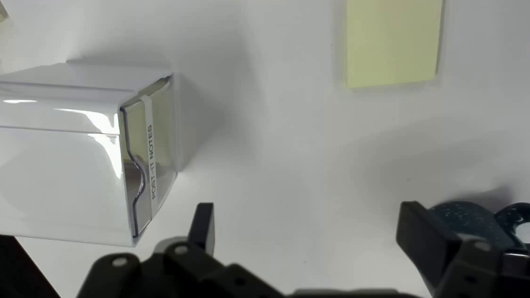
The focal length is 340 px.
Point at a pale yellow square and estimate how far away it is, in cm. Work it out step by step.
Position in the image: (392, 23)
Edge pixels: (346, 42), (438, 42)
Size in pixels = 438 - 346 = 92 px
Actual size: about 7.6 cm
Depth = focal length * actual size / size in pixels = 340 * 7.6 / 92 = 28.1 cm
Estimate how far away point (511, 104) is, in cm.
31.2
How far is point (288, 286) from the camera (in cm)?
43.0
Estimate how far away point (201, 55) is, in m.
0.324
